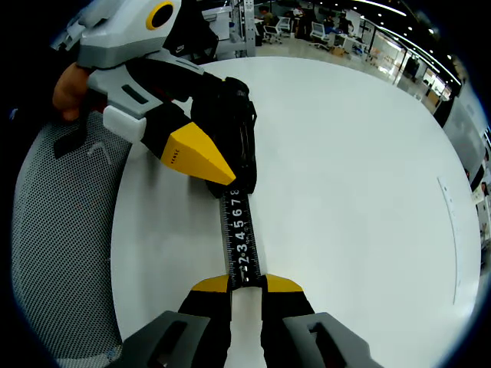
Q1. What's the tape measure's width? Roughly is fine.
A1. Close to 1 inch.

